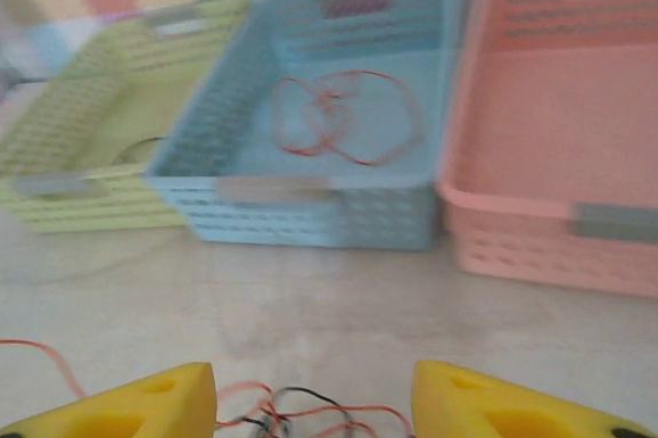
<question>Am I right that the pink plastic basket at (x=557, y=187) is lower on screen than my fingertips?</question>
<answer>no</answer>
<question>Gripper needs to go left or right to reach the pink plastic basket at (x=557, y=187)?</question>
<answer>right</answer>
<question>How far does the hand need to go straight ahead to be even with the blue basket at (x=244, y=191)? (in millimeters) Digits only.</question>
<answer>196</answer>
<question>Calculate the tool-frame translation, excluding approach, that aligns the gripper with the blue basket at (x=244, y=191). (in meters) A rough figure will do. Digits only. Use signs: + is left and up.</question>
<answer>[0.04, -0.04]</answer>
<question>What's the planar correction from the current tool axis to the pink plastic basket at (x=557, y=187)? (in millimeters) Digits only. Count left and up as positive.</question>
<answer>[-178, -49]</answer>
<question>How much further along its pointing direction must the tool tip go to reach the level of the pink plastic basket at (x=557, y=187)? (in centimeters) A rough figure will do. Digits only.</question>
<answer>23</answer>
